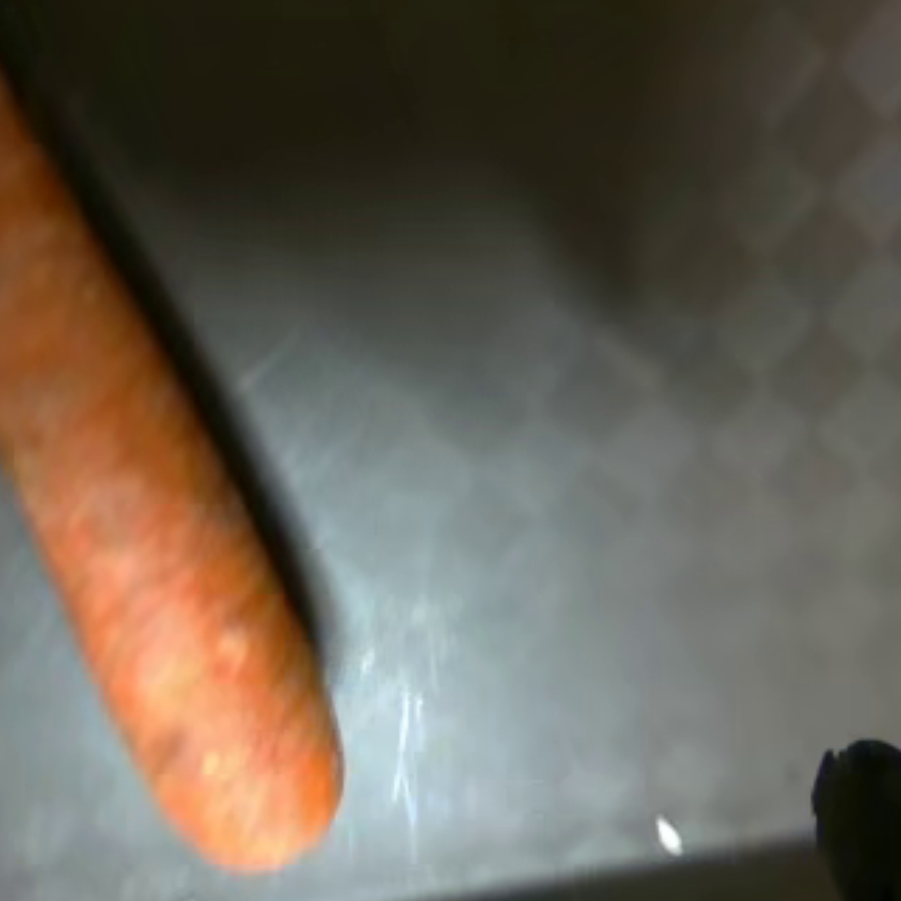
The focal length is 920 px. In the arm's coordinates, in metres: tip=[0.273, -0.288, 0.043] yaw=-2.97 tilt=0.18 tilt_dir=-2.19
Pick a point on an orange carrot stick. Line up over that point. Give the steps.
Orange carrot stick: at (201, 665)
Going straight down, the gripper lands at: (333, 583)
Offset right in the image ~ -0.019 m
Offset up in the image ~ 0.002 m
Image right, in the arm's axes = (cos(yaw), sin(yaw)) = (cos(-2.97), sin(-2.97)) = (-0.985, -0.171)
Image up, in the arm's axes = (-sin(yaw), cos(yaw)) = (0.171, -0.985)
Move = offset right * image right + offset up * image up = -0.019 * (-0.985, -0.171) + 0.002 * (0.171, -0.985) = (0.019, 0.001) m
Goal = tip + move = (0.273, -0.288) + (0.019, 0.001) = (0.292, -0.287) m
Length of the move = sqrt(0.019**2 + 0.001**2) = 0.019 m
Lined up already (within 0.02 m)? 0.019 < 0.02, so yes
